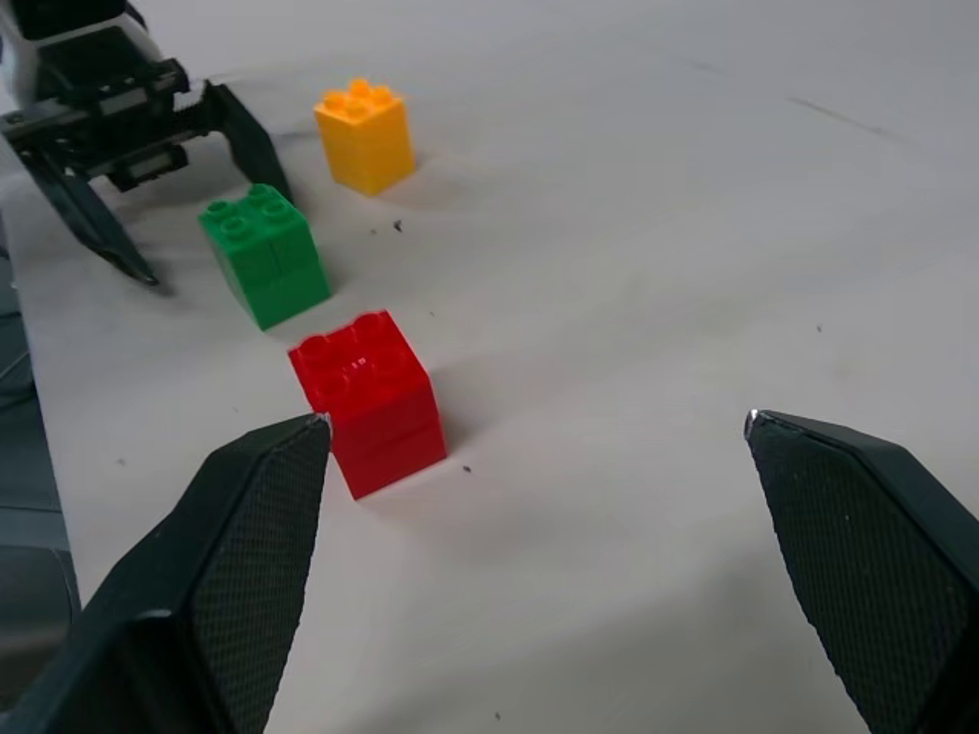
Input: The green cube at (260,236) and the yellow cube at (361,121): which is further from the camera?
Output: The yellow cube
